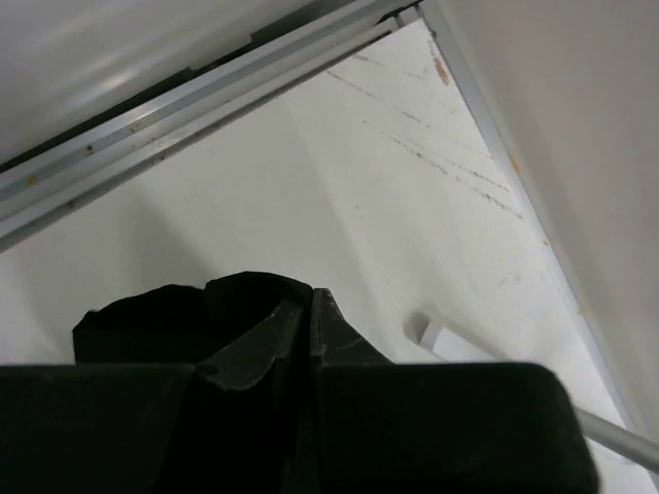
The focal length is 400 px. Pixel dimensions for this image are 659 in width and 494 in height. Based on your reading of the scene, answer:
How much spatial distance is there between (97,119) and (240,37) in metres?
0.150

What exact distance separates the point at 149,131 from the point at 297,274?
0.174m

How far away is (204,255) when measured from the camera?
33.4 cm

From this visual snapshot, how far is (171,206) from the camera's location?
0.325m

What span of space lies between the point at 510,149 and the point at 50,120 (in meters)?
0.440

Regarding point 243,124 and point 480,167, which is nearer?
point 243,124

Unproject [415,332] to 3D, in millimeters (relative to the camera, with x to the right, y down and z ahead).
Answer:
(89, 86, 400)

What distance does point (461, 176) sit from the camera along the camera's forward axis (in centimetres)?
42.0

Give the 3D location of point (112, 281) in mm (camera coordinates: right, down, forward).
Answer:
(-167, 27, 311)

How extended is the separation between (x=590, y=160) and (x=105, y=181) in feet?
1.407

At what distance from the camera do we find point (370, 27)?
0.400 meters

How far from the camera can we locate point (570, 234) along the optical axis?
438 millimetres

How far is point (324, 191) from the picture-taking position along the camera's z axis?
0.369 m

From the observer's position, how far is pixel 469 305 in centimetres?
42.2

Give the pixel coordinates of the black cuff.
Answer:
[176,314]

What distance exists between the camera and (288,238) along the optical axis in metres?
0.358

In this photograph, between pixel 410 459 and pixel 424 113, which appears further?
pixel 424 113

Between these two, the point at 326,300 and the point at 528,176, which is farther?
the point at 528,176
